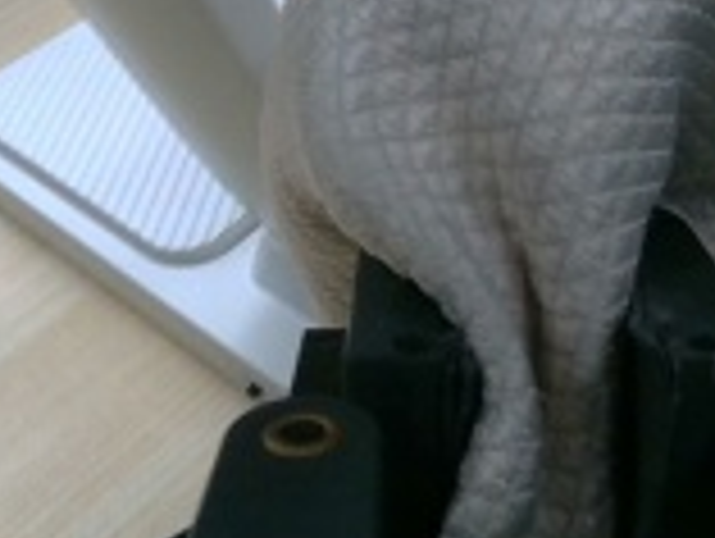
more remote of point (430, 38) and point (107, 471): Point (107, 471).
point (403, 494) z distance from camera: 81 millimeters.
point (270, 298) depth: 197 millimeters.
depth at point (453, 170): 79 millimeters.
point (598, 148) distance from lens: 74 millimeters.
depth to point (325, 152): 82 millimeters.
measured distance point (430, 38) to point (107, 471): 143 millimeters.
